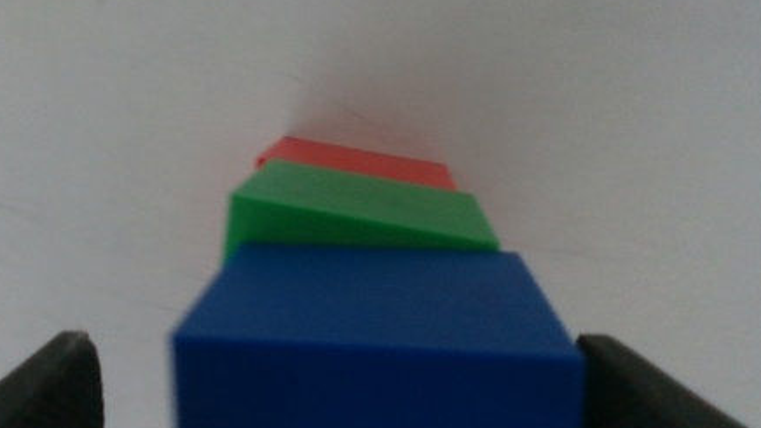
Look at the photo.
Q: Along the gripper's pointing direction, how far is the fingertip plane from the green cube at pixel (302, 205)? A rough figure will do. Reply in plain English.
A: 5 cm ahead.
Q: Based on the hand-eye camera, up or down to aim at the green cube at pixel (302, 205)? Reply in plain English.
A: Should be up.
Q: In the wrist cam, what up/down offset separates the end effector's pointing axis from the blue cube at pixel (379, 364)? A rough figure will do. Reply in plain English.
A: Just 1 cm up.
Q: What's the z-distance of the blue cube at pixel (379, 364) from the camera? A rough figure will do. Reply in plain English.
A: 11 cm.
